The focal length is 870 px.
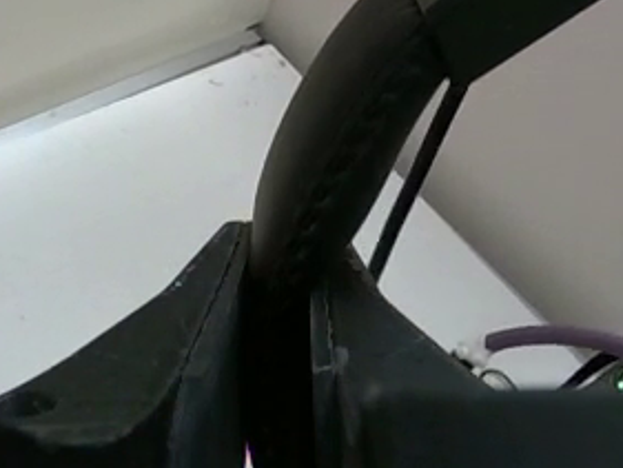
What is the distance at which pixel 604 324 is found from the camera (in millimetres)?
951

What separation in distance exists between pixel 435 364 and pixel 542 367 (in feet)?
2.79

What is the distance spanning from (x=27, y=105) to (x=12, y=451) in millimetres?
844

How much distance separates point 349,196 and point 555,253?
87.9cm

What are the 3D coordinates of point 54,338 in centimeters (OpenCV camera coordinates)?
(-20.7, 8.2, 71.3)

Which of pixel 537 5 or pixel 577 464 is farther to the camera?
pixel 537 5

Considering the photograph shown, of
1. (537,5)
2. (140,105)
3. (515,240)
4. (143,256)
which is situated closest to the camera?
(537,5)

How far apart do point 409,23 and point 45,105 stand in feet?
2.61

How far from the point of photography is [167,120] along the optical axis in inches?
35.15

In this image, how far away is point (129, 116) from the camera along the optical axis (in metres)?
0.88

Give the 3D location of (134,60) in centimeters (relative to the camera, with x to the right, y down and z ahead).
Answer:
(-18.9, -18.4, 91.4)

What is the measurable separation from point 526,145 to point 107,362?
0.87m

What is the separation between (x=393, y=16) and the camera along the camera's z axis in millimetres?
104

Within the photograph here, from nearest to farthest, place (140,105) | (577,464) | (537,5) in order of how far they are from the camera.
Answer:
(577,464)
(537,5)
(140,105)

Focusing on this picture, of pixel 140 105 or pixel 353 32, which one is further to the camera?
pixel 140 105

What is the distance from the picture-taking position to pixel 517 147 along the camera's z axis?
3.016ft

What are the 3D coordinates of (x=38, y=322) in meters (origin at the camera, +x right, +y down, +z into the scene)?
(-0.220, 0.070, 0.716)

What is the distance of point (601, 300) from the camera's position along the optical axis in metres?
0.94

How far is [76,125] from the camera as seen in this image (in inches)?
33.23

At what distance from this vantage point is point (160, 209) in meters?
0.82

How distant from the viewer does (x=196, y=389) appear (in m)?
0.08

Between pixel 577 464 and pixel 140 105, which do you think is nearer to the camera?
pixel 577 464
